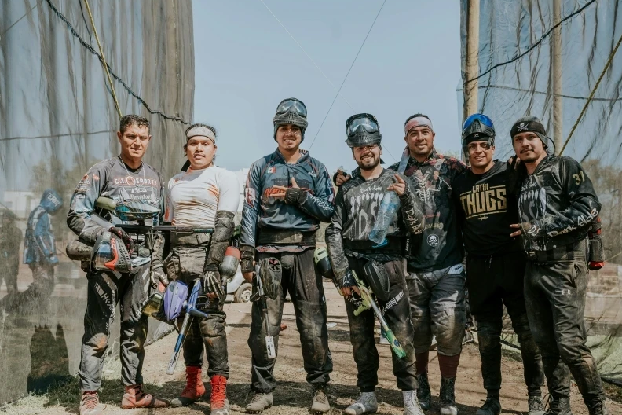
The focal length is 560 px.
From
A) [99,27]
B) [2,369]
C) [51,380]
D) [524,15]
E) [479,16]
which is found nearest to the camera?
[2,369]

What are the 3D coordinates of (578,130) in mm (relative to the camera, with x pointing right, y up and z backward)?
(2716, 785, -5690)

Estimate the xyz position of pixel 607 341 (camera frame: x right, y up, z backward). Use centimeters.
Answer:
(278, -126, -523)

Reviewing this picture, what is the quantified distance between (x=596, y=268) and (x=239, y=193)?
2798mm

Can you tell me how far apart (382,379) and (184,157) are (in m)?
5.53

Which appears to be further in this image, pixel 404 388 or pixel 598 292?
pixel 598 292

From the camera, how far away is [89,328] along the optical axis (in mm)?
4235

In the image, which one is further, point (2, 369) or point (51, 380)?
point (51, 380)

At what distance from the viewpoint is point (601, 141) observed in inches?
209

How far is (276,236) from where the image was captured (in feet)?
14.4

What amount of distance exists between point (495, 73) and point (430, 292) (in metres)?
4.54

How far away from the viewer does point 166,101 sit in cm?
834

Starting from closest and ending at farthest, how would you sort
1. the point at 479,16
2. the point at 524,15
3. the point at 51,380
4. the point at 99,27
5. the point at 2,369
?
the point at 2,369 → the point at 51,380 → the point at 99,27 → the point at 524,15 → the point at 479,16

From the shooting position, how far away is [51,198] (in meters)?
4.78

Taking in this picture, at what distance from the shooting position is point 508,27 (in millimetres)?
7427

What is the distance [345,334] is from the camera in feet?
28.5

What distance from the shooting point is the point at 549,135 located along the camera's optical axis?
6.20 meters

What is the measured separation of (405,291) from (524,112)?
376 centimetres

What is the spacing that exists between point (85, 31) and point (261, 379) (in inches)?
144

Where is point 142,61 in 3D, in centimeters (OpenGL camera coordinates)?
(-213, 185, -722)

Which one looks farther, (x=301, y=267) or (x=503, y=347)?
(x=503, y=347)

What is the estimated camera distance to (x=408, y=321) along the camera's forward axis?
418cm

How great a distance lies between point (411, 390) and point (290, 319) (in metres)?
6.69
